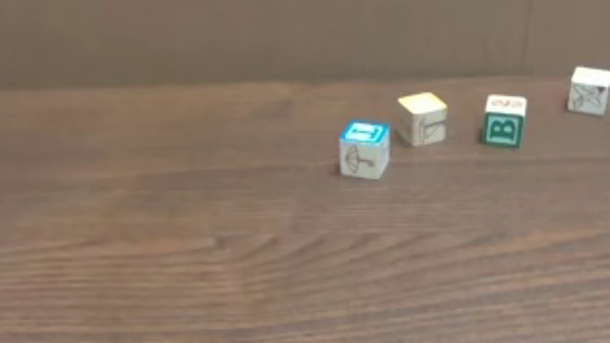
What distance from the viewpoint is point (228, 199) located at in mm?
452

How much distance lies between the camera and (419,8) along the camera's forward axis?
0.595m

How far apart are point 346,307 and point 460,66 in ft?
1.160

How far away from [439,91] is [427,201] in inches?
7.34

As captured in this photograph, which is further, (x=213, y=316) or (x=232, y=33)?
(x=232, y=33)

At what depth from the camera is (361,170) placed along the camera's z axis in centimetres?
45.9

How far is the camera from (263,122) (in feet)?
1.815

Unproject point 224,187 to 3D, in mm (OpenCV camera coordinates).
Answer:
(-58, 12, 465)

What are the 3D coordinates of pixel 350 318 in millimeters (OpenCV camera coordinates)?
(25, 80, 339)

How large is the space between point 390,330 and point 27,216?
0.272m

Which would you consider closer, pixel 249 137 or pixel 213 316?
pixel 213 316

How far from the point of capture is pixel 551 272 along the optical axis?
358 mm

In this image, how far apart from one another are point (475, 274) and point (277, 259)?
0.120m

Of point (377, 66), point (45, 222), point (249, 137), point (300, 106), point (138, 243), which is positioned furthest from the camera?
point (377, 66)

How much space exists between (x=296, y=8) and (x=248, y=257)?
1.008 ft

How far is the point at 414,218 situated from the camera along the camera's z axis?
0.413 meters

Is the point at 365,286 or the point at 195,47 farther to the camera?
the point at 195,47

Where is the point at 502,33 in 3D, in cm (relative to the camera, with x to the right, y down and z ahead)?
(19.3, -13.4, 59.6)

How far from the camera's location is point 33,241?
1.390 ft

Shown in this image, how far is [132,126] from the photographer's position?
56.4 centimetres

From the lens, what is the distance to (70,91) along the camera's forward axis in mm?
644

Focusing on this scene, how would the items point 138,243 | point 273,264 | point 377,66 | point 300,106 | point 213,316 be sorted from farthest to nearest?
point 377,66 > point 300,106 > point 138,243 > point 273,264 > point 213,316

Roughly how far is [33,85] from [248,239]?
0.421 meters
